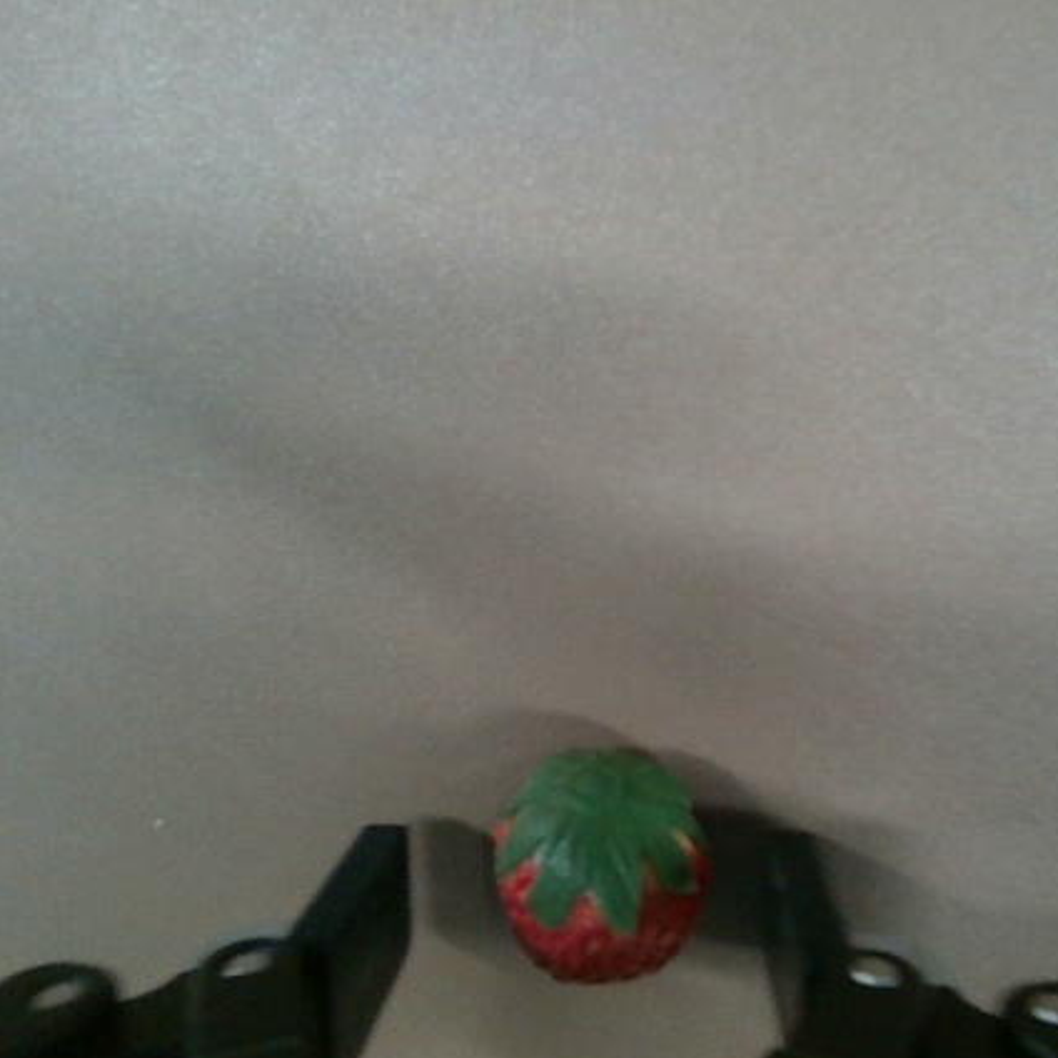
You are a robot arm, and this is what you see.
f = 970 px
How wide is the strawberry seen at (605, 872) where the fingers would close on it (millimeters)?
I'd put it at 29 millimeters.
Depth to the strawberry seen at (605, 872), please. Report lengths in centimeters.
Depth: 12.8 centimeters.
